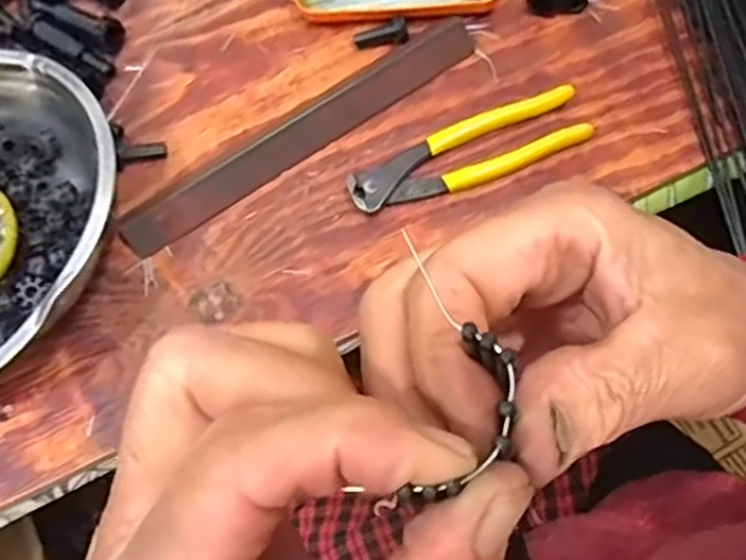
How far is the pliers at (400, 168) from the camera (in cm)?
46.7
